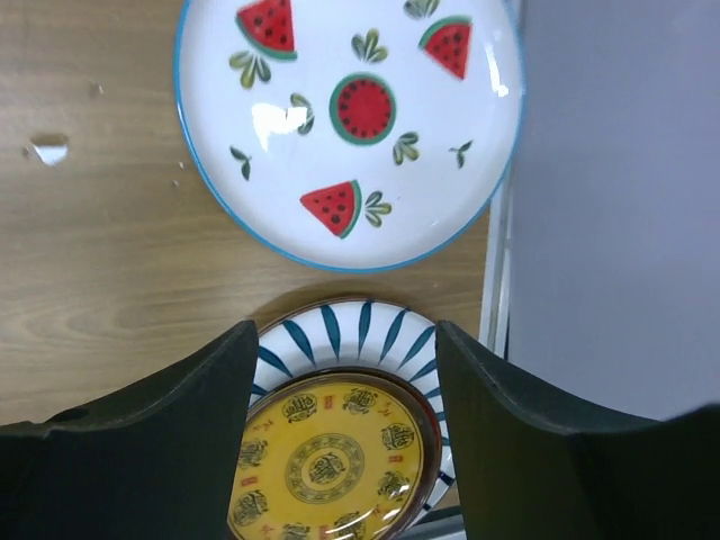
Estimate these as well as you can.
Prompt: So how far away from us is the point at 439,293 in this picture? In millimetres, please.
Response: Approx. 319 millimetres

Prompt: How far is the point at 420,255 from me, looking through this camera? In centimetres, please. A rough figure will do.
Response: Approx. 28 centimetres

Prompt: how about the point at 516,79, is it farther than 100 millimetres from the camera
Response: Yes

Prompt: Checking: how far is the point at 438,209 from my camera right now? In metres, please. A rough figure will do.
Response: Approx. 0.29 metres

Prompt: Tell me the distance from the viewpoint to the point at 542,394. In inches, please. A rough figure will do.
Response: Approx. 3 inches

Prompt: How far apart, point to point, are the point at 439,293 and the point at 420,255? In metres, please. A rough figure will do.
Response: Approx. 0.05 metres

